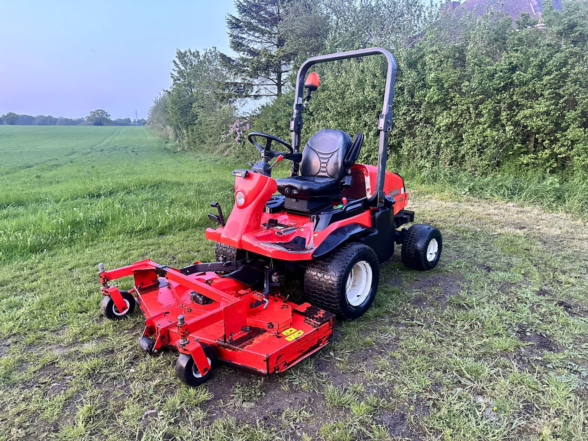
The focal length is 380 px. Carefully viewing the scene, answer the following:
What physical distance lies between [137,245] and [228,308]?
3.33 meters

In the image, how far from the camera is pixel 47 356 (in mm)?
2830

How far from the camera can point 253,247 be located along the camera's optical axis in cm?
307

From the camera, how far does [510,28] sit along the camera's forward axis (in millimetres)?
7633

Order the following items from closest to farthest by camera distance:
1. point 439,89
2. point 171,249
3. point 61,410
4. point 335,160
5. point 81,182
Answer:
point 61,410
point 335,160
point 171,249
point 439,89
point 81,182

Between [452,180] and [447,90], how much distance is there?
1.98m

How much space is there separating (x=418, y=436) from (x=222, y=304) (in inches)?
58.1

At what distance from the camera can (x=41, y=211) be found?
641 cm

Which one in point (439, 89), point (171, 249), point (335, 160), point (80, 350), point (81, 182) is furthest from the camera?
point (81, 182)

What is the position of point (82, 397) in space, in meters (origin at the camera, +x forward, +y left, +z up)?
(2.42, 1.36, -1.14)

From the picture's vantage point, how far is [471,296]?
3.78 meters

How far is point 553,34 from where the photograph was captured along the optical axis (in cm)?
695

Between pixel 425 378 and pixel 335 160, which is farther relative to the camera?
pixel 335 160

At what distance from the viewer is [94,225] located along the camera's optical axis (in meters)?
5.79

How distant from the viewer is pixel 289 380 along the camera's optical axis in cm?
258

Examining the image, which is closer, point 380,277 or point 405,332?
point 405,332

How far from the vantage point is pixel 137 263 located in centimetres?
335

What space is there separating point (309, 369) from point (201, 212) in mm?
4422

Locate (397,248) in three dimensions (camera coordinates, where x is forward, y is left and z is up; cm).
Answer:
(521, -144, -39)

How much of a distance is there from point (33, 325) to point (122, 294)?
794 mm

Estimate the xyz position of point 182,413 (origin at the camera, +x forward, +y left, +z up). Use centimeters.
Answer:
(230, 68, -118)

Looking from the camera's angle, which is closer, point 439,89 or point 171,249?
point 171,249

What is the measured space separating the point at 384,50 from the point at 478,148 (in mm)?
5373
